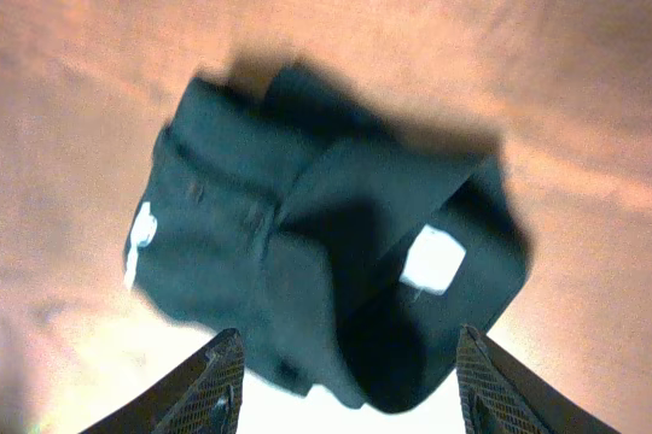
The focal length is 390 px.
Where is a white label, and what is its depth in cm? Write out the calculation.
Position in the image: (436, 252)
Endpoints: (419, 288), (446, 233)
Span in the image = sqrt((446 - 419)^2 + (288 - 233)^2) = 61 px
True span: about 3.5 cm
Distance = focal length * true span / span in the image = 390 * 3.5 / 61 = 22.4 cm
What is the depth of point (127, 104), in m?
0.302
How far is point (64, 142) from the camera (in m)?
0.324
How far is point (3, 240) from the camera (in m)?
0.357
